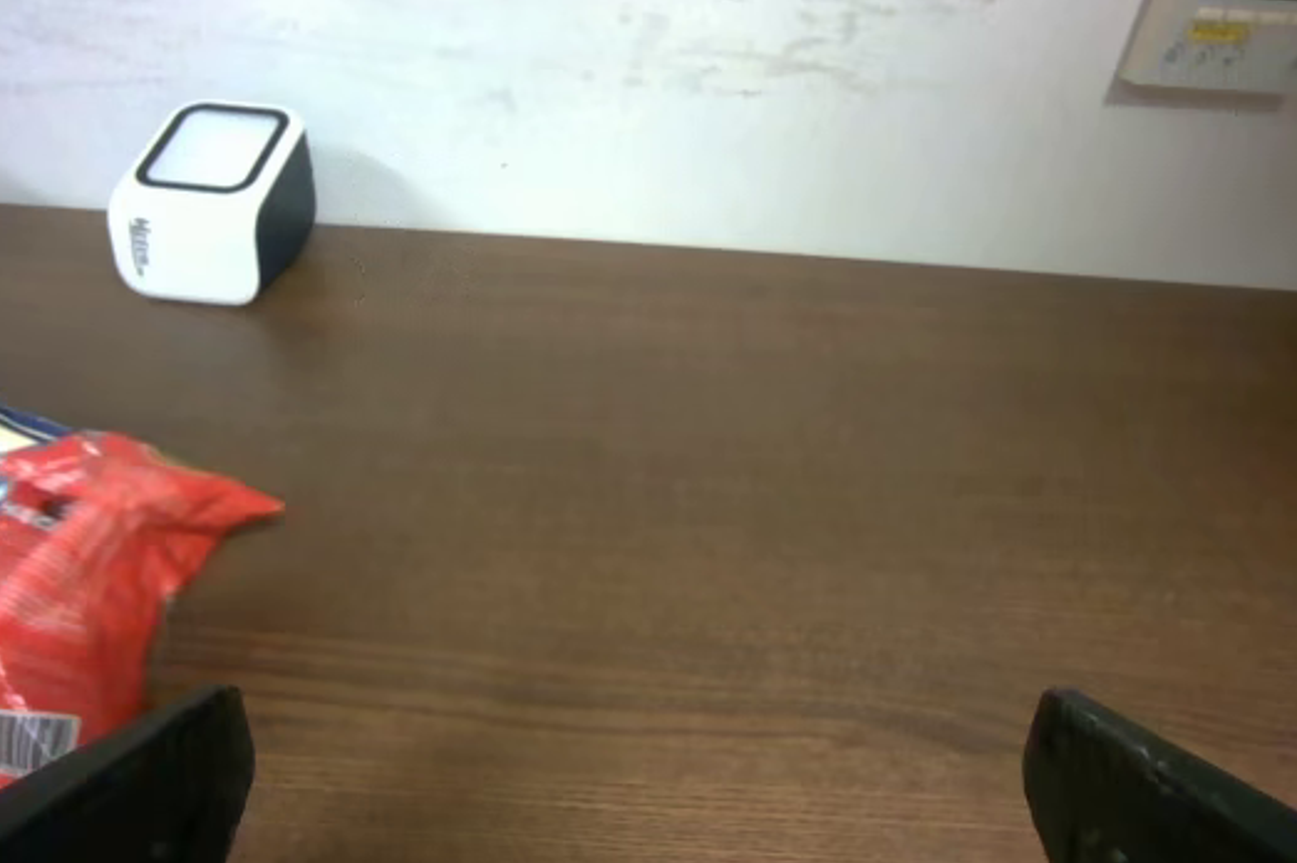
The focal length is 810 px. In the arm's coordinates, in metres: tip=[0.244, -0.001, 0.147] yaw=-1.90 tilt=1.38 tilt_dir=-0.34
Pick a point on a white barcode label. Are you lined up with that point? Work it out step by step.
White barcode label: pixel (6, 742)
Spot straight below the gripper: below the image
Offset right in the image ≈ -0.170 m
Offset up in the image ≈ 0.073 m
Image right, in the arm's axes = (cos(yaw), sin(yaw)) = (cos(-1.90), sin(-1.90)) = (-0.323, -0.946)
Image up, in the arm's axes = (-sin(yaw), cos(yaw)) = (0.946, -0.323)
Move = offset right * image right + offset up * image up = -0.170 * (-0.323, -0.946) + 0.073 * (0.946, -0.323) = (0.124, 0.137) m
Target = tip + move = (0.244, -0.001) + (0.124, 0.137) = (0.368, 0.136) m
Length of the move = sqrt(0.124^2 + 0.137^2) = 0.185 m
Lined up (within 0.02 m)? 0.185 >= 0.02, so no
